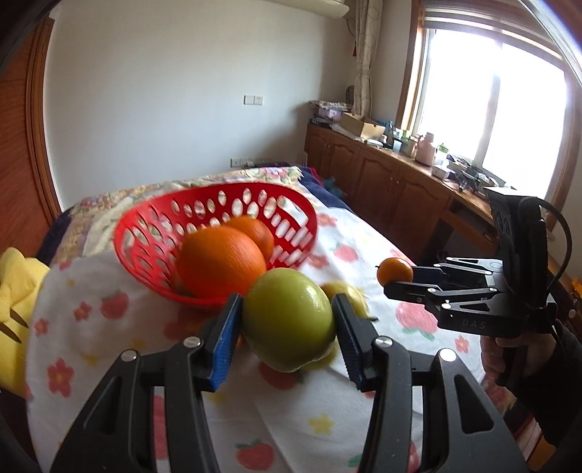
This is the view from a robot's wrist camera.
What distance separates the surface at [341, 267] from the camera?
14.0 inches
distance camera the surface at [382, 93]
61.4 inches
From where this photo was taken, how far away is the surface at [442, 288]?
7.8 inches
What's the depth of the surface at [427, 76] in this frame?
49.1 inches
